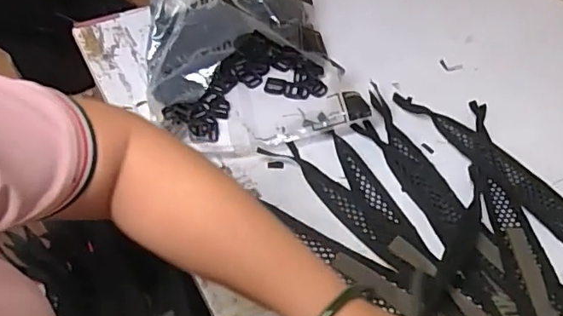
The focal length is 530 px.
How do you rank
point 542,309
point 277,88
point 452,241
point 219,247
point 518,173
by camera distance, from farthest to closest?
1. point 277,88
2. point 518,173
3. point 452,241
4. point 542,309
5. point 219,247

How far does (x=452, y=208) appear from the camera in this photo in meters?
0.60

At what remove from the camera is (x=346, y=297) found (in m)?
0.35

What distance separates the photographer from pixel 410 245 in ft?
1.84

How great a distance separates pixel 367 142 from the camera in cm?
67.7

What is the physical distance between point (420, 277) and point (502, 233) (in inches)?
5.21

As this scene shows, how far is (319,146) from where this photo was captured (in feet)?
2.21

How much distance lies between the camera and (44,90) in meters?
0.36

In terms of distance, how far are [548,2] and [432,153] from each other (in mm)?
433

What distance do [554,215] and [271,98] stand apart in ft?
1.26

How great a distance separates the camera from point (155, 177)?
0.38m

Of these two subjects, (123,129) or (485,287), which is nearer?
(123,129)

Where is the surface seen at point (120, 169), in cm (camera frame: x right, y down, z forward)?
(-11.1, 0.8, 37.8)

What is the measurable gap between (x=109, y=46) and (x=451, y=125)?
0.49m

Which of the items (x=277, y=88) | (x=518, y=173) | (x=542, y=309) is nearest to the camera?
(x=542, y=309)

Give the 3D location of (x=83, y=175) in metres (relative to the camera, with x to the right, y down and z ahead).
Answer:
(-0.129, 0.012, 0.356)

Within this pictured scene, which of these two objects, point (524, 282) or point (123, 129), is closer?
point (123, 129)

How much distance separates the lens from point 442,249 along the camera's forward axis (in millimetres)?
567

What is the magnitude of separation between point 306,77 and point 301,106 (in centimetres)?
5.2

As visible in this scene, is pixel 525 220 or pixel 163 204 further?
pixel 525 220

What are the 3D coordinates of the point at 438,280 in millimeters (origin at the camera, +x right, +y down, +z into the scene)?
(162, 127, 543)

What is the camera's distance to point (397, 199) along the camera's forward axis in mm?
621

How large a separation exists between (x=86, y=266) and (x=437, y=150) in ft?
1.43
